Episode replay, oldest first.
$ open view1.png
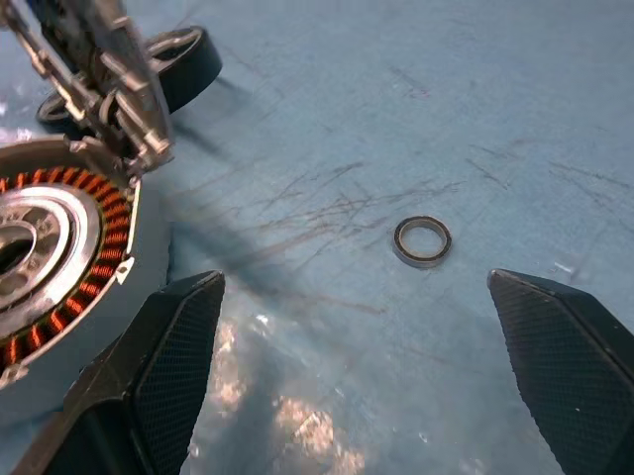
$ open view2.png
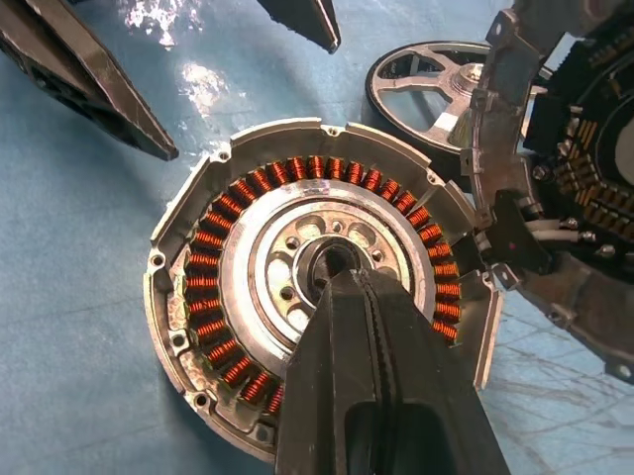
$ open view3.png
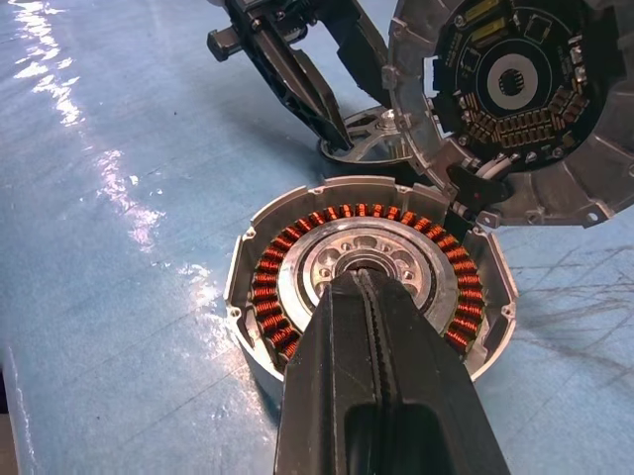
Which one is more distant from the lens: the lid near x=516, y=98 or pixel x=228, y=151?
pixel x=228, y=151
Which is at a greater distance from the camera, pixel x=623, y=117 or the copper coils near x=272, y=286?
the copper coils near x=272, y=286
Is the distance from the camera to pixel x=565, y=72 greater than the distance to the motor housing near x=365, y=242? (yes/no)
no
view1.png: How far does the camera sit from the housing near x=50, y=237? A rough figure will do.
129 mm
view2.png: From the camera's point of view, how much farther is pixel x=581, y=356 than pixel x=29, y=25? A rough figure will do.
46 mm
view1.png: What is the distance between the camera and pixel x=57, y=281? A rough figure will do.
119 mm
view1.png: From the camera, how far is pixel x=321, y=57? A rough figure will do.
216 mm
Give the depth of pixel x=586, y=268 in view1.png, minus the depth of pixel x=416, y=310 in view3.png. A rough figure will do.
56 mm
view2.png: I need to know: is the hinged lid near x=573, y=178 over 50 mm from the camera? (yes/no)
yes
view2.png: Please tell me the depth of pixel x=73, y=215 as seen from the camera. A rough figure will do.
128 mm
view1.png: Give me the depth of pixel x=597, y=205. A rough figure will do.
149 mm
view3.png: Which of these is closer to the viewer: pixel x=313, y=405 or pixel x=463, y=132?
pixel x=313, y=405
